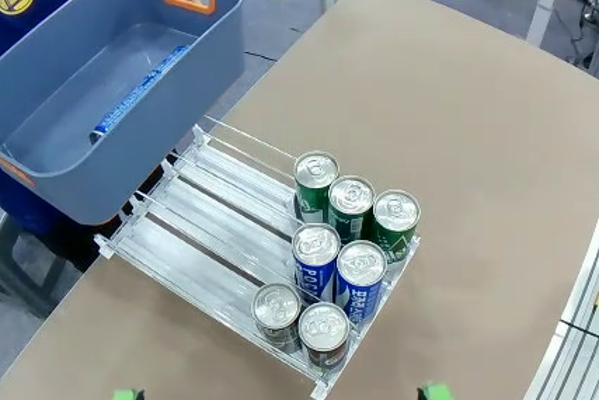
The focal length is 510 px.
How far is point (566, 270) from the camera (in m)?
0.635
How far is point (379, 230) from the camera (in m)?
0.543
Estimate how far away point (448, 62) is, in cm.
82.1
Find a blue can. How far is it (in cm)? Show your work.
Position in the image: (314, 242)
Edge pixels: (294, 265), (335, 260)
Size in the image = sqrt((335 - 294)**2 + (265 - 260)**2) = 41 px
Physical size ~ 4.4 cm
Distance from the camera = focal length * physical size / size in the image = 510 * 4.4 / 41 = 54.7 cm
